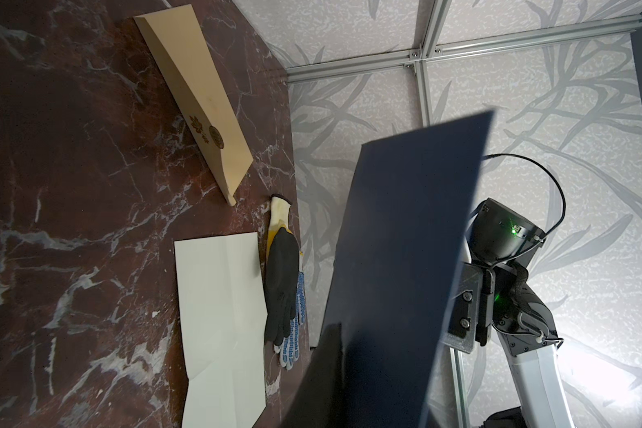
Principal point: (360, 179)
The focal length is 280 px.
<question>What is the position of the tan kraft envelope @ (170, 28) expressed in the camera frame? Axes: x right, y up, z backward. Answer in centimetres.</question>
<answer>(-21.5, 16.2, -31.1)</answer>
